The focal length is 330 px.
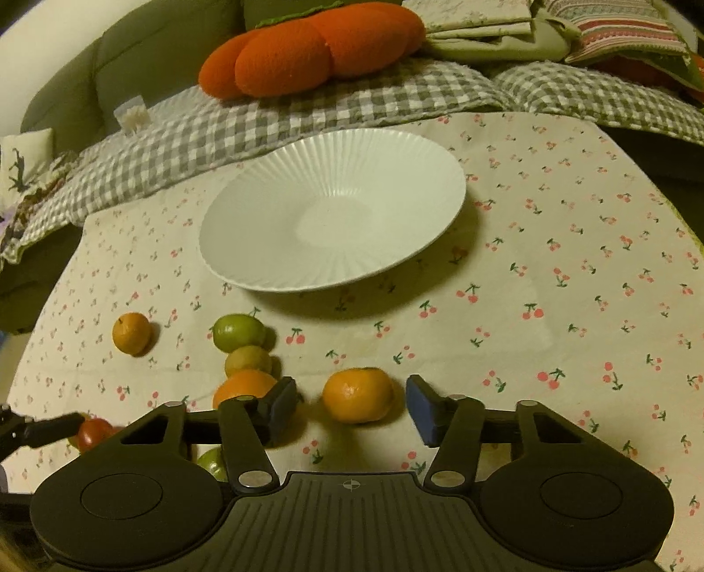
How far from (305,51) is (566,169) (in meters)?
0.329

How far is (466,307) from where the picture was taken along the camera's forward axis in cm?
19.7

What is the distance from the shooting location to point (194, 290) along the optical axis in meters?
0.257

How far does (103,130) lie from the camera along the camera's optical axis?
2.553 feet

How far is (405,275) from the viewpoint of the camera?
22.3 cm

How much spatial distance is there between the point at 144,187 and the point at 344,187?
0.338 meters

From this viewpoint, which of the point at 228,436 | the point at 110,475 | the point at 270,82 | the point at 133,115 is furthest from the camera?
the point at 133,115

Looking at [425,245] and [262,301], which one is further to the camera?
[262,301]

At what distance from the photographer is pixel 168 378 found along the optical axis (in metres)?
0.210

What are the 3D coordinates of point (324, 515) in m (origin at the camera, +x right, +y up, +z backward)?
(-0.005, -0.036, -0.048)

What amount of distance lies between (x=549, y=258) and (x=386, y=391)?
6.17 inches

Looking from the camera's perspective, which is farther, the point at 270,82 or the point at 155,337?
the point at 270,82

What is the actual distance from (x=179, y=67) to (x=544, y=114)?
3.094 feet

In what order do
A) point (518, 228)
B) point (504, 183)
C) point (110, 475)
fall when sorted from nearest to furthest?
1. point (110, 475)
2. point (518, 228)
3. point (504, 183)

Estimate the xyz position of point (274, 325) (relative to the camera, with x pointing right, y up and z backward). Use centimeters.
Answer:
(-5.4, -1.4, -22.1)

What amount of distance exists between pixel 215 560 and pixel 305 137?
16.28 inches

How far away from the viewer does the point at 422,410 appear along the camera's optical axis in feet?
0.345

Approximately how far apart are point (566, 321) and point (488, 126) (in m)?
0.263

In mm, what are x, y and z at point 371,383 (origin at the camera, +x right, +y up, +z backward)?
(8, -38, -153)

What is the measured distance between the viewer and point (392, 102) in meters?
0.354

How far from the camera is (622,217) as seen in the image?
0.212 metres

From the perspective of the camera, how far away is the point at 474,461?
62 millimetres

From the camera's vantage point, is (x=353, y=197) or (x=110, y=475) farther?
(x=353, y=197)
